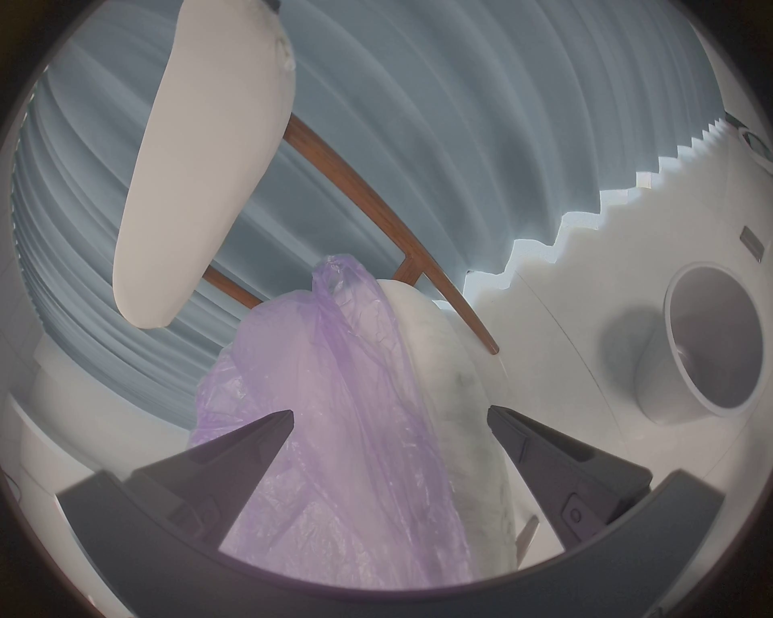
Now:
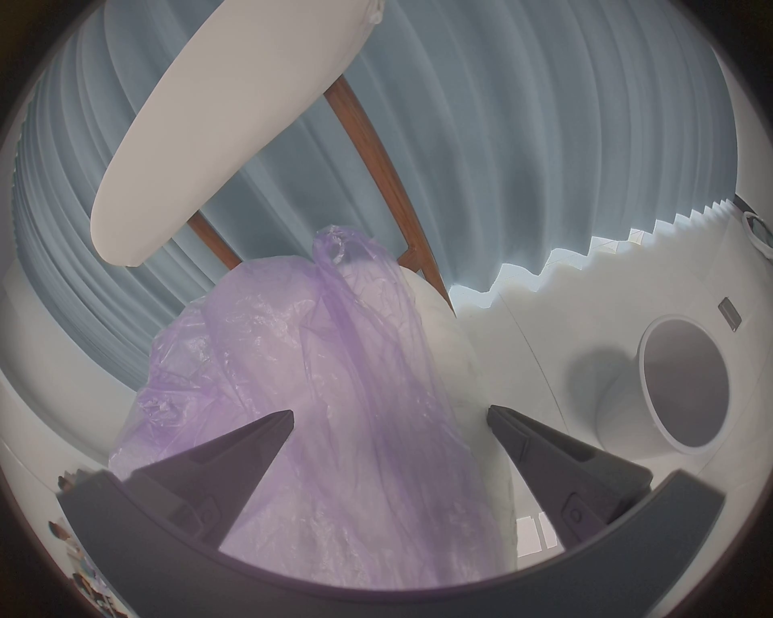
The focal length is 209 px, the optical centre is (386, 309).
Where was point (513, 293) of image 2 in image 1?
[530, 268]
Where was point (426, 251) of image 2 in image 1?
[423, 255]
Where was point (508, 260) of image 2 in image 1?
[519, 236]
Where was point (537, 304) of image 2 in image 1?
[557, 275]
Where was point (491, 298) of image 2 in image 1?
[509, 278]
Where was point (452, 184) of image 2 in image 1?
[441, 177]
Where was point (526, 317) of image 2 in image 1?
[548, 291]
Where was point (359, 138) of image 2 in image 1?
[329, 171]
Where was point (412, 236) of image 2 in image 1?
[405, 245]
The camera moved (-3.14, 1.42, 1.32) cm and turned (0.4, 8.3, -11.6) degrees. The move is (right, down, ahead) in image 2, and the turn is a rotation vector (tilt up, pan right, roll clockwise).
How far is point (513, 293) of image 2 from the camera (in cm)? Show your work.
Same point in image 1: (530, 268)
Lens distortion: too large to triangulate
Depth by eye ≈ 62.3 cm
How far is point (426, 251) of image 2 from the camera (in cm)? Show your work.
Same point in image 1: (423, 255)
Lens distortion: small
Corrected for the turn = (423, 255) rotated by (-0.4, -8.3, 11.6) degrees = (402, 263)
Disparity in x = 402 - 426 = -24 px
Pixels from centre = 402 - 386 = 16 px
Depth = (focal length · move right - pixels from centre · move ahead) / disparity = (209 · (-3.14) - 16 · 1.32) / (-24) = (-656.26 - 21.12) / (-24) = -677.38 / (-24) = 28.2 cm
